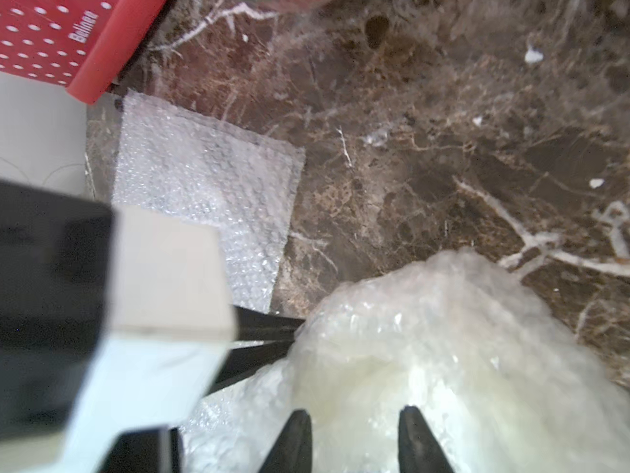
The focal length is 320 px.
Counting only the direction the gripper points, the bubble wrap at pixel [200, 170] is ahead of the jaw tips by 21.1 centimeters.
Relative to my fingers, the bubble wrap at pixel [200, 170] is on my left.
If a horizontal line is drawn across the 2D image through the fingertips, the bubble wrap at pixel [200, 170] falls above it.
